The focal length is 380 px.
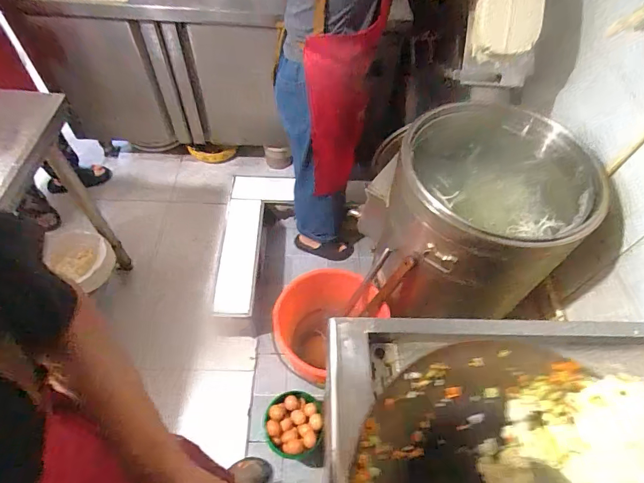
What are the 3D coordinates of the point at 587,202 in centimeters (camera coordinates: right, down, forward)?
(67.2, -9.8, 96.6)

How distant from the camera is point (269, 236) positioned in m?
1.719

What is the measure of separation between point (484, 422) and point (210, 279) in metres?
1.388

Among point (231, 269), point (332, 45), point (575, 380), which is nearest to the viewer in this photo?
point (575, 380)

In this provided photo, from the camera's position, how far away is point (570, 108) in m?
1.137

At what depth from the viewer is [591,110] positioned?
3.497 feet

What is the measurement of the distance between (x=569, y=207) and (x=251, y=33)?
42.70 inches

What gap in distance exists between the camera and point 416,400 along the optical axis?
0.526m

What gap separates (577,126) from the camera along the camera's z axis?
1115mm

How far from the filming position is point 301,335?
1.410m

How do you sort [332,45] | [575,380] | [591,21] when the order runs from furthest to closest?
[591,21]
[332,45]
[575,380]

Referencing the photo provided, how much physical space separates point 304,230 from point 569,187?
3.172 ft

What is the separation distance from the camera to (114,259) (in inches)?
55.05

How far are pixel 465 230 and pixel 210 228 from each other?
1.191 m

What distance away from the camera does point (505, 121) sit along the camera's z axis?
1.129 m

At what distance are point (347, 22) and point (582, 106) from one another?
716mm

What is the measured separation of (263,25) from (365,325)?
100.8 cm

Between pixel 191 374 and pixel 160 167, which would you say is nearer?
pixel 191 374

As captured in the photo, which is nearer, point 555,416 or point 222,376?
point 555,416

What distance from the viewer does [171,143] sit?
1812mm

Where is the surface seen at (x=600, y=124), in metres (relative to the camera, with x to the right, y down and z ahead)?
(0.760, -0.318, 1.037)

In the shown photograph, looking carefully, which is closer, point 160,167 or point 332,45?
point 332,45

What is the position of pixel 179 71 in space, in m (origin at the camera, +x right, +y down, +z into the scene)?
(-0.550, -0.656, 1.468)
